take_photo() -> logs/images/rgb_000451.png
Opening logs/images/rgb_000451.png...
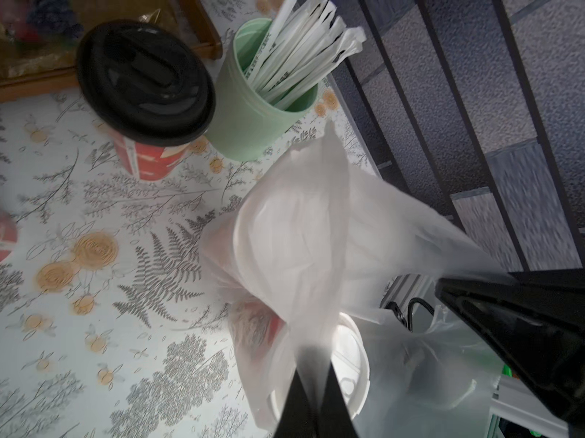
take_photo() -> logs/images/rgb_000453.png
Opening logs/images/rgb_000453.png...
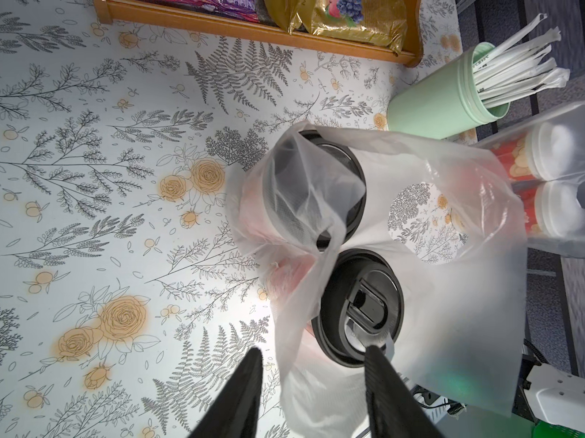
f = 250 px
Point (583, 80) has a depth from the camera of 44.8cm.
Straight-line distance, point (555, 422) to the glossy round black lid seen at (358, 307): 38.6cm.
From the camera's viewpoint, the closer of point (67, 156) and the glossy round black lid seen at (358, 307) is the glossy round black lid seen at (358, 307).
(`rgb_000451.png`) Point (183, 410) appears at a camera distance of 32.2cm.
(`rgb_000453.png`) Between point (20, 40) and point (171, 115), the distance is 13.4cm.
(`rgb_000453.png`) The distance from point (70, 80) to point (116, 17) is 7.9cm.
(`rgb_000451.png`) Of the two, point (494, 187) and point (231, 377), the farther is point (494, 187).
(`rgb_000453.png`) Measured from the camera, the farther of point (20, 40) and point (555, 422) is point (555, 422).
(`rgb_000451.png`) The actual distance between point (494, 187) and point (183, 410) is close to 62.7cm.
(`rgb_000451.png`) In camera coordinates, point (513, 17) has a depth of 33.3cm.
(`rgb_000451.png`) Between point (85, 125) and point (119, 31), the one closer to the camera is point (119, 31).
